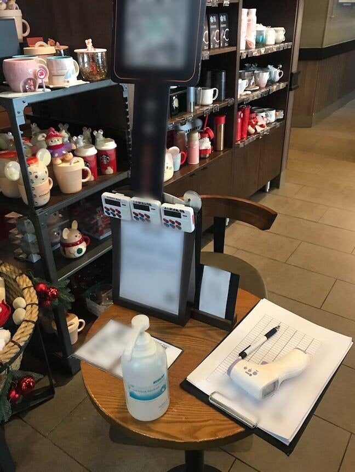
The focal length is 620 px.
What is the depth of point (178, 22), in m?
1.09
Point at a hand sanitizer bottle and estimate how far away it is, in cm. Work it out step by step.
Pixel: (145, 374)
Edges: (139, 315), (149, 420)
Size in the image = sqrt((149 - 139)^2 + (420 - 315)^2) = 105 px
Physical size ≈ 17.4 cm
Depth = focal length * physical size / size in the image = 620 * 17.4 / 105 = 102.7 cm
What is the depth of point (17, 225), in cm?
170.4
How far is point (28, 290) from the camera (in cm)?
149.3
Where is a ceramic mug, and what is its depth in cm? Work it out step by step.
Pixel: (71, 174)
Edges: (60, 190), (83, 159)
Size in the image = sqrt((83 - 60)^2 + (190 - 159)^2) = 39 px
Physical size ≈ 10.1 cm
Depth = focal length * physical size / size in the image = 620 * 10.1 / 39 = 160.6 cm
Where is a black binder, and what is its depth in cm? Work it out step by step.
Pixel: (258, 430)
Edges: (181, 383), (304, 430)
Size in the image = sqrt((304 - 181)^2 + (430 - 383)^2) = 132 px
Physical size ≈ 22.0 cm
Depth = focal length * physical size / size in the image = 620 * 22.0 / 132 = 103.3 cm
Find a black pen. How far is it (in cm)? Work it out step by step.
Pixel: (258, 343)
Edges: (239, 358), (279, 326)
Size in the image = sqrt((279 - 239)^2 + (358 - 326)^2) = 51 px
Physical size ≈ 9.8 cm
Depth = focal length * physical size / size in the image = 620 * 9.8 / 51 = 119.1 cm
